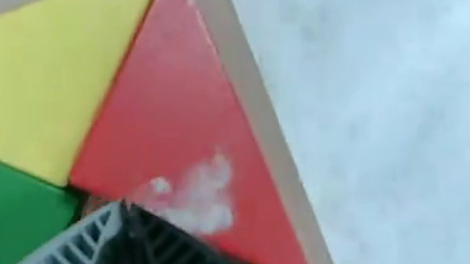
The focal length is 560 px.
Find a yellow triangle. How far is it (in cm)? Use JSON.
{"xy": [10, 85], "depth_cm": 15.1}
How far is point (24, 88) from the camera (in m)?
0.151
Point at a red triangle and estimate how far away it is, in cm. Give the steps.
Position in the image: (169, 146)
Edge pixels: (84, 189), (247, 121)
Span in the image = sqrt((247 - 84)^2 + (189 - 121)^2) = 177 px
Real span: about 4.9 cm
Distance from the camera = focal length * real span / span in the image = 560 * 4.9 / 177 = 15.5 cm
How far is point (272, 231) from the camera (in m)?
0.152
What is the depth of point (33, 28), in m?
0.152
